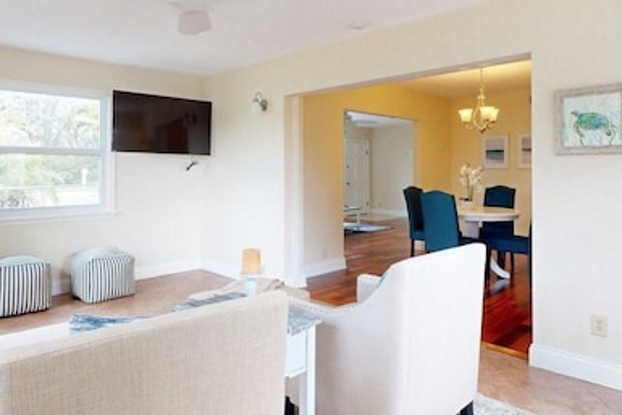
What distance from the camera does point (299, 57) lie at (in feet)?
14.2

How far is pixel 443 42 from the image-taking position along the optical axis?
3237 millimetres

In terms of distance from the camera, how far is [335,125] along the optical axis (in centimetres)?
543

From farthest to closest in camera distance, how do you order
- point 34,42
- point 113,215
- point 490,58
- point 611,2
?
point 113,215
point 34,42
point 490,58
point 611,2

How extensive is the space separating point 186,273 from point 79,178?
5.27 ft

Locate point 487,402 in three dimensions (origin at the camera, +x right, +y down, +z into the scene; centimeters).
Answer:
(93, 102, 252)

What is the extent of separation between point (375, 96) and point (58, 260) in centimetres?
422

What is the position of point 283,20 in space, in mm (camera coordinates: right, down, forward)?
(-212, -1448, 3391)

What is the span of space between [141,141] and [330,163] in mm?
2136

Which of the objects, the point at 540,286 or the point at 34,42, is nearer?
the point at 540,286

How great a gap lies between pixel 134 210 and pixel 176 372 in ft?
14.3

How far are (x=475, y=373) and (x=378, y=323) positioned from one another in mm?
796

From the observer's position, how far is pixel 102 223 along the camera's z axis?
16.0ft

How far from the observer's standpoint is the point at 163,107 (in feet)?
16.3

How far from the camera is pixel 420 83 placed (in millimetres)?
6274

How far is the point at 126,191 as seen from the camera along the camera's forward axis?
5.06m

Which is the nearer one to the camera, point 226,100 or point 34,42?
point 34,42

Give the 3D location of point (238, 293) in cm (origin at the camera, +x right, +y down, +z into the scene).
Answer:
(-35, 40, 221)

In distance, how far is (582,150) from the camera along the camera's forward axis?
2665mm

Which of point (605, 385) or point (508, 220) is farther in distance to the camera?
point (508, 220)

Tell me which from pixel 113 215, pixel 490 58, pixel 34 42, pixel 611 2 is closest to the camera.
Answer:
pixel 611 2

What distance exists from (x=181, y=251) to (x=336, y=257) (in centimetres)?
187

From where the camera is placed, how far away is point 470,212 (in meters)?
4.65
